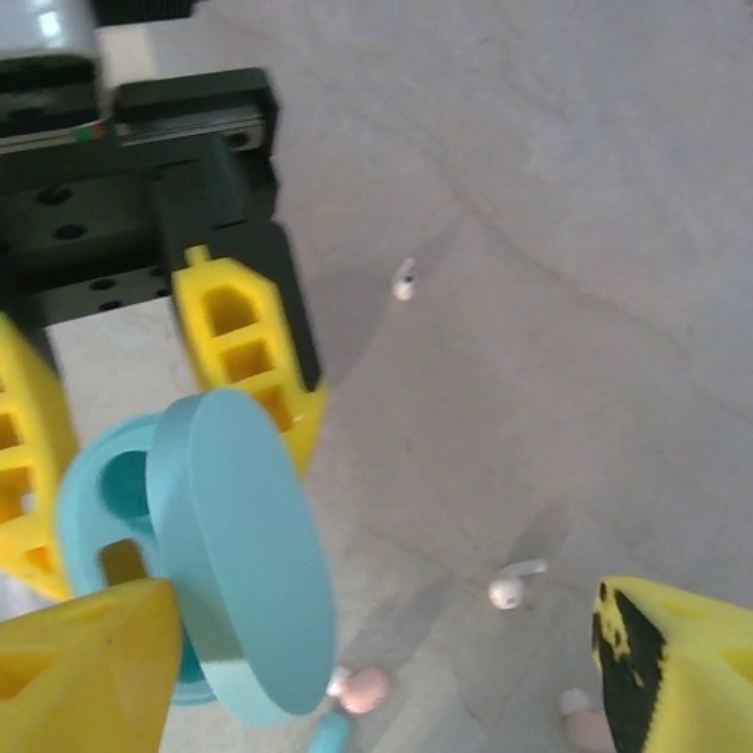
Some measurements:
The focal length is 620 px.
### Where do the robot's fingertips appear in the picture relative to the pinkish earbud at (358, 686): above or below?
Above

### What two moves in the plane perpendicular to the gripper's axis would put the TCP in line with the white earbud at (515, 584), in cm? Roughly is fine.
Right by 6 centimeters, down by 14 centimeters

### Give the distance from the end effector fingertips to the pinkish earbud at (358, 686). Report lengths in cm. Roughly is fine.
19 centimeters

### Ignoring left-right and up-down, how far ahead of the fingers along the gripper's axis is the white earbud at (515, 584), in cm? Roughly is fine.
15 centimeters

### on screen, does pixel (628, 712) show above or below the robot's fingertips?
Below

